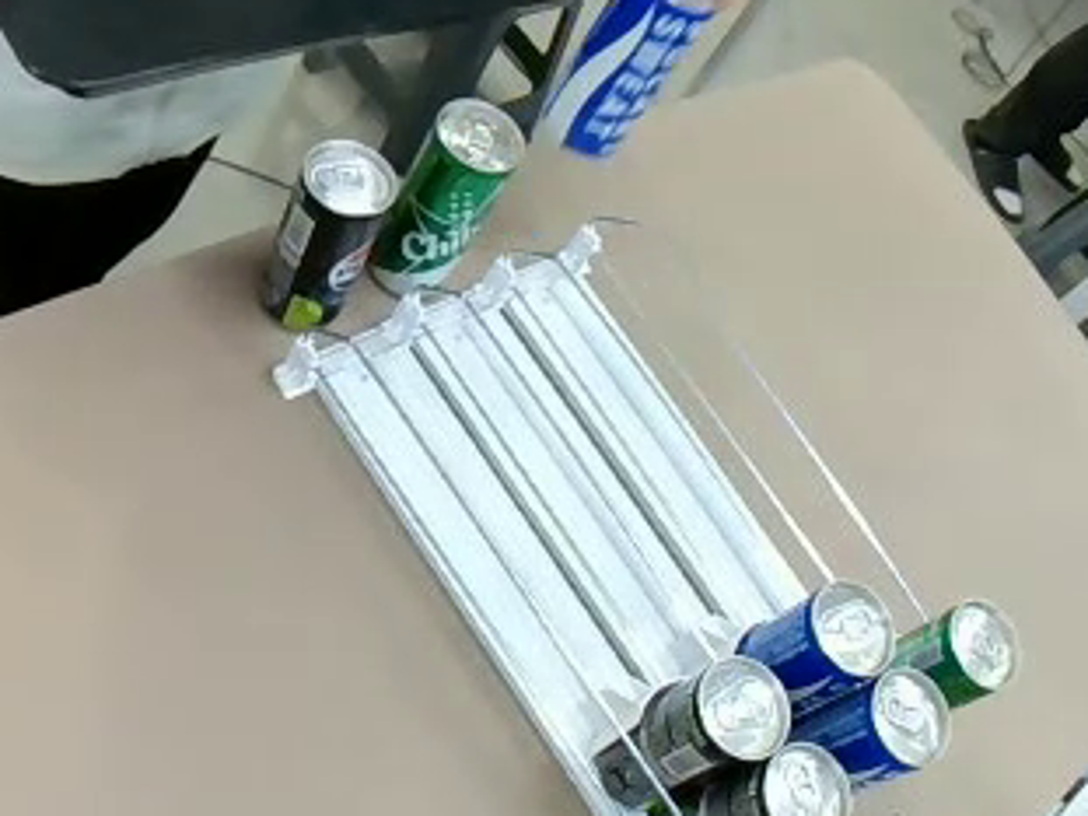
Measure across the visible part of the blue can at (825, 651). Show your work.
Actual size ~ 5.0 cm
Edge pixels: (798, 605), (848, 690)
Size in pixels = sqrt((848 - 798)**2 + (690 - 605)**2) = 99 px
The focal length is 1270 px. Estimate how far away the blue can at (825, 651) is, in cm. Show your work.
Distance from the camera = focal length * actual size / size in pixels = 1270 * 5.0 / 99 = 64.1 cm
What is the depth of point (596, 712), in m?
0.698
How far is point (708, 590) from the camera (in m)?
0.759
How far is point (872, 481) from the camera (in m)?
0.856
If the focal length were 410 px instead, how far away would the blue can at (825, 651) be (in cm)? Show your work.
Distance from the camera = focal length * actual size / size in pixels = 410 * 5.0 / 99 = 20.7 cm
